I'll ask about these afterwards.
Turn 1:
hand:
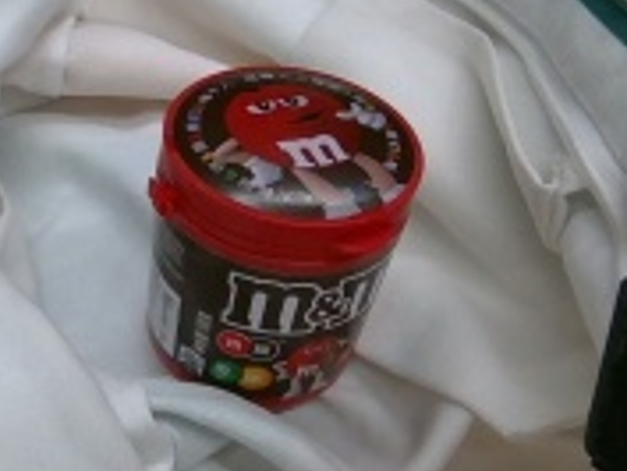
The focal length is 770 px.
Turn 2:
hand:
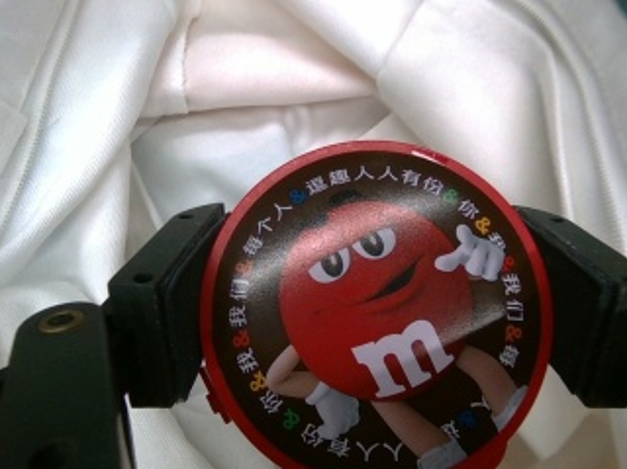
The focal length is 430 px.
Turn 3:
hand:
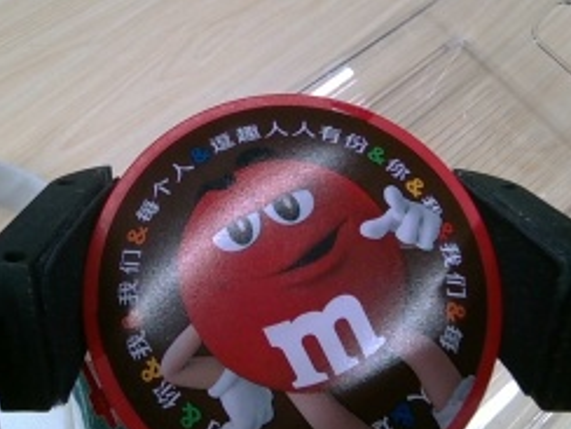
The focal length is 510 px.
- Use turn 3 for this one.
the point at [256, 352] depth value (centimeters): 7.9
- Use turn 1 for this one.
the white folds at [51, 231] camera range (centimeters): 26.7
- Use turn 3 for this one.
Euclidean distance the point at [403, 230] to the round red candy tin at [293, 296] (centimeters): 2.1
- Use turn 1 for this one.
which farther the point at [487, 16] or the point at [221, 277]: point at [487, 16]
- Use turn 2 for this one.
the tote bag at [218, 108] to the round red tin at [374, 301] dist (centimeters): 15.1
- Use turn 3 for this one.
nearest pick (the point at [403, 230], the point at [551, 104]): point at [403, 230]
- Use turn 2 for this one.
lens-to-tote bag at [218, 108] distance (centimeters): 20.1
